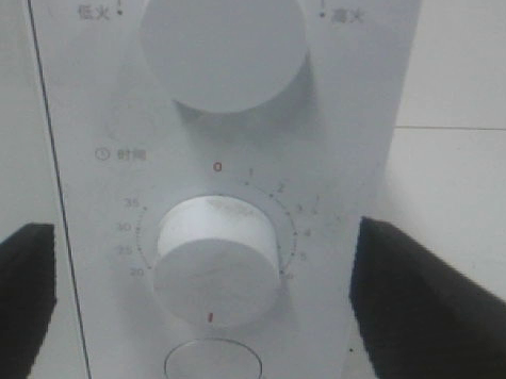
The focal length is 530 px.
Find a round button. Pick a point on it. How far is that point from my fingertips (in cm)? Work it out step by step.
Where the fingertips would meet: at (205, 260), depth ≈ 12.0 cm
Round button: at (214, 368), depth ≈ 19.3 cm
Ahead = object depth - fingertip depth = 19.3 - 12.0 = 7.3 cm
Right of the fingertips ≈ 0.3 cm
Down from the fingertips ≈ 5.8 cm
Straight-line distance = √(ahead² + right² + down²) = √(7.3² + 0.3² + 5.8²) = 9.3 cm
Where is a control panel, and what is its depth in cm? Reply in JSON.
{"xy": [227, 144], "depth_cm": 14.6}
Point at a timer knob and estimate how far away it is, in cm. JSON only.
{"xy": [216, 260], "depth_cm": 14.5}
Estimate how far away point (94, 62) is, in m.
0.14
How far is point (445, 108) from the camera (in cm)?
46.4
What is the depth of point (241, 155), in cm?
14.8
